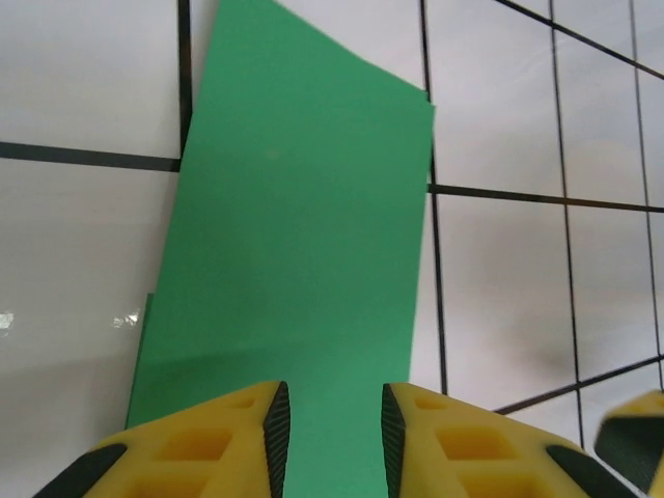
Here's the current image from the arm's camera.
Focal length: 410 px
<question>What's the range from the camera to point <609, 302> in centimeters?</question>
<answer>24.2 cm</answer>
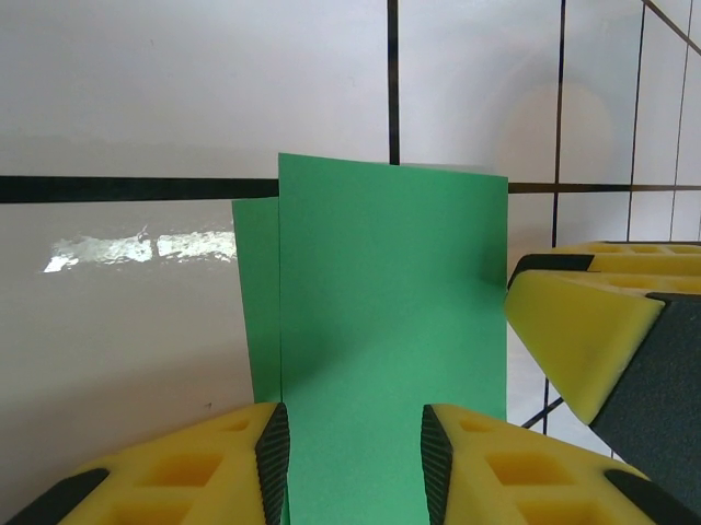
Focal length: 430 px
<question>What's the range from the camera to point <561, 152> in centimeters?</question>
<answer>18.1 cm</answer>
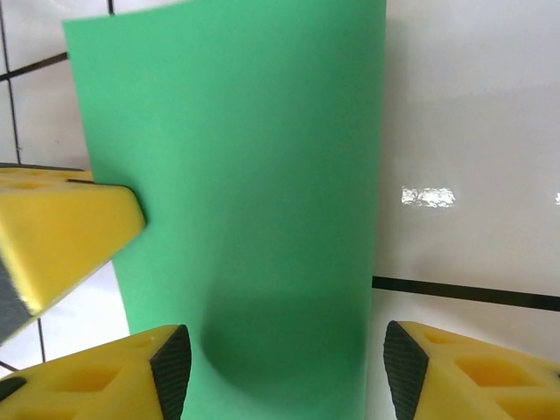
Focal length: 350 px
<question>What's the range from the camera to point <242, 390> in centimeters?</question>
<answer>10.8 cm</answer>
